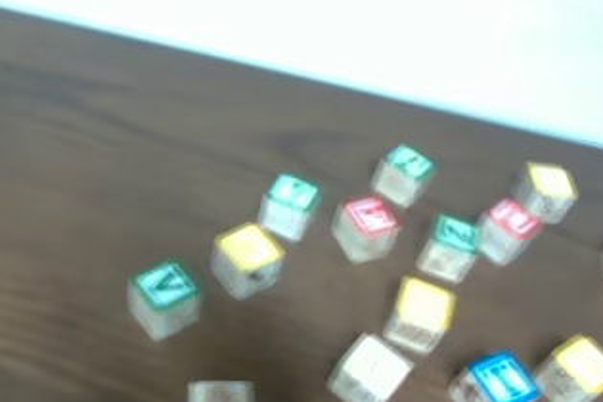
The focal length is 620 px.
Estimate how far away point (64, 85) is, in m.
0.52
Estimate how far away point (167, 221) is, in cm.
43.9
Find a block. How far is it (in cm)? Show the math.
Position in the image: (163, 291)
Edges: (133, 315), (196, 283)
Size in the image = sqrt((196 - 133)^2 + (315 - 283)^2) = 71 px
True size: about 4.4 cm
Distance from the camera = focal length * true size / size in the image = 620 * 4.4 / 71 = 38.4 cm
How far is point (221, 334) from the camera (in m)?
0.39
